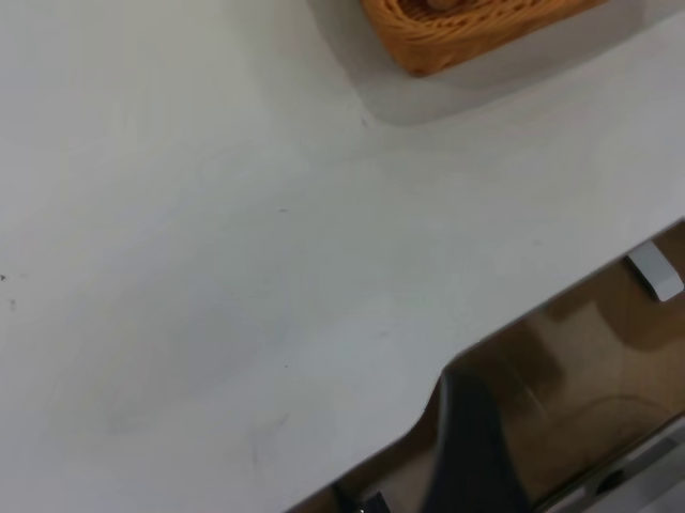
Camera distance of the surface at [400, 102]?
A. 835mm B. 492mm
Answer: B
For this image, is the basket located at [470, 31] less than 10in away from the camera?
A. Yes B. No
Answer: B
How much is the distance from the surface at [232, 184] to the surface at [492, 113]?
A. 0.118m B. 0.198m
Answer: B
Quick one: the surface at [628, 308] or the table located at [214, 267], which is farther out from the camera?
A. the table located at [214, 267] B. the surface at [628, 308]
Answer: B
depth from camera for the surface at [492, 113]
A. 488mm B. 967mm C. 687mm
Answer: A
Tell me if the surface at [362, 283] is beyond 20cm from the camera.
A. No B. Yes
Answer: B
